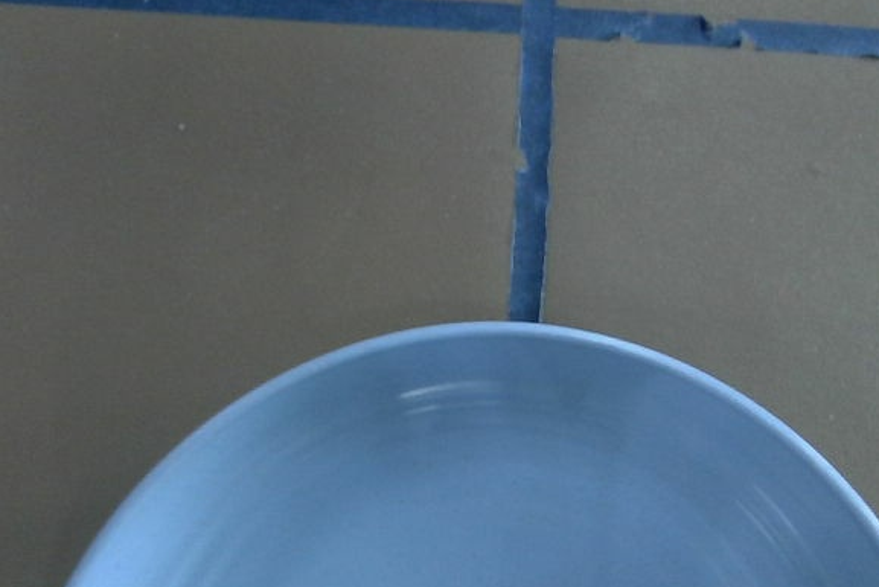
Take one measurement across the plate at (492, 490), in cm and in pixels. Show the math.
Real size ~ 16.6 cm
Opposite edges: (110, 520), (878, 520)
Size in the image = 878 - 110 = 768 px
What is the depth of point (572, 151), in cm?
19.6
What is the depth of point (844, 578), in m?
0.16
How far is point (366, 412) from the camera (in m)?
0.17
